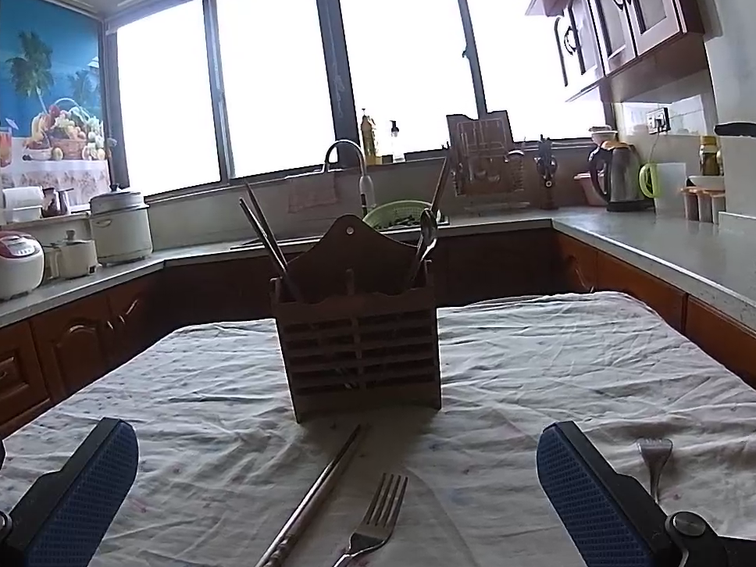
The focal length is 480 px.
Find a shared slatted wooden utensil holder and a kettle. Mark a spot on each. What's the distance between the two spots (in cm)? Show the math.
Shared slatted wooden utensil holder: pixel (356, 344), depth ≈ 43.4 cm
Kettle: pixel (612, 163), depth ≈ 141.6 cm
Difference across the image ≈ 104.1 cm
Depth difference = 141.6 − 43.4 = 98.2 cm
Total distance = √(difference across the image² + depth difference²) = √(104.1² + 98.2²) = 143.1 cm
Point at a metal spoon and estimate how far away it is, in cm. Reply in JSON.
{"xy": [656, 449], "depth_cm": 27.1}
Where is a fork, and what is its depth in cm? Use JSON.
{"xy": [373, 530], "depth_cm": 27.5}
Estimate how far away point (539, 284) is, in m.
1.49
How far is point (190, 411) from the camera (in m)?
0.49
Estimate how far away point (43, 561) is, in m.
0.06
